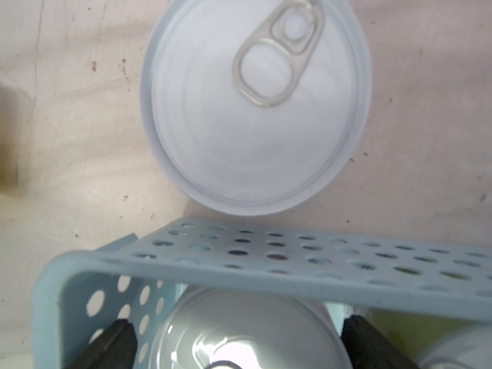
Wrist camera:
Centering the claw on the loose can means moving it 0.01 m right and 0.08 m up.
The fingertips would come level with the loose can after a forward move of 0.02 m.
